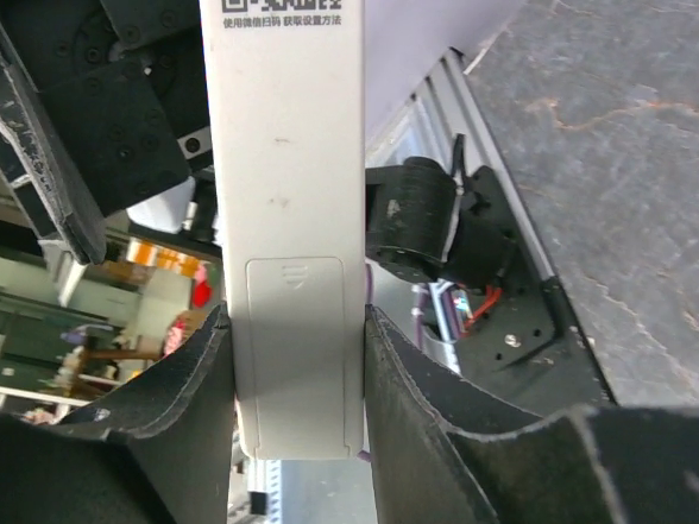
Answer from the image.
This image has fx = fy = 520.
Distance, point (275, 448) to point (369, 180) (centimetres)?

30

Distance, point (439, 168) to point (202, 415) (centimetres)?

34

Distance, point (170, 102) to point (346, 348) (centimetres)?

12

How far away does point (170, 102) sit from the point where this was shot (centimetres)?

19

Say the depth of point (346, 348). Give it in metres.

0.14

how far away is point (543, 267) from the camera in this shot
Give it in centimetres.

43

